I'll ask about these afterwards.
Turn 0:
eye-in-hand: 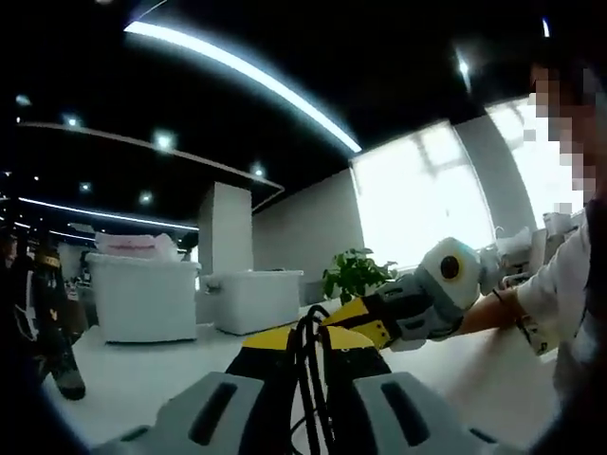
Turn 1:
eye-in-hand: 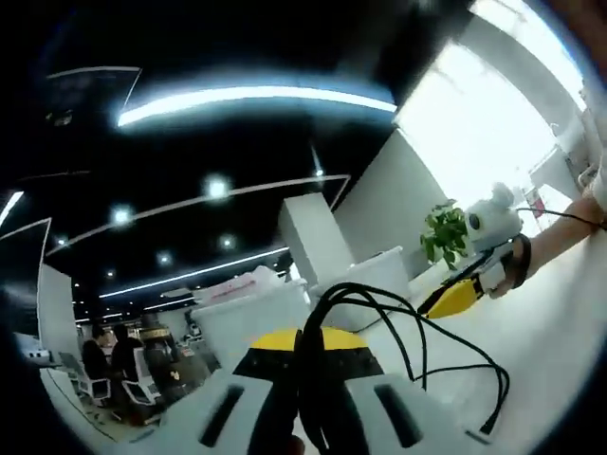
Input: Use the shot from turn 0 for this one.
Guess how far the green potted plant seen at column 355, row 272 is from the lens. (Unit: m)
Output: In camera coordinates, the green potted plant seen at column 355, row 272 has a depth of 0.96 metres.
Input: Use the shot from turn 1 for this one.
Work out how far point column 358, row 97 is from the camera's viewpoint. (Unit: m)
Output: Point column 358, row 97 is at a depth of 1.86 metres.
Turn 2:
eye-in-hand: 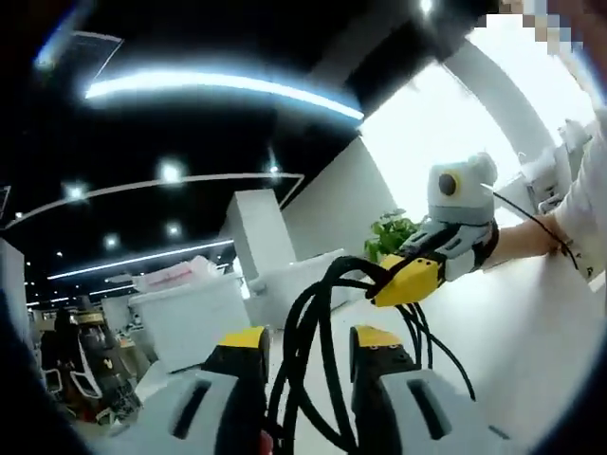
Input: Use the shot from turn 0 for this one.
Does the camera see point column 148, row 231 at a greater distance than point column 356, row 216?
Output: Yes.
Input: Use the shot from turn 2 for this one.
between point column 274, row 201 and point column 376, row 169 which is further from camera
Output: Looking at point column 274, row 201 and point column 376, row 169, the one further back is point column 274, row 201.
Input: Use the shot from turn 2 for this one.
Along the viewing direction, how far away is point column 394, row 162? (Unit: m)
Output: Looking through the camera, point column 394, row 162 is about 2.54 metres away.
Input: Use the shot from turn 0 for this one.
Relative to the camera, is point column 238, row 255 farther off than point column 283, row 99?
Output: Yes.
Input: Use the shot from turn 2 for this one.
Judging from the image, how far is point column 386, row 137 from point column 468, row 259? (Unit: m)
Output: As the crow flies, point column 386, row 137 to point column 468, row 259 is 2.96 metres.
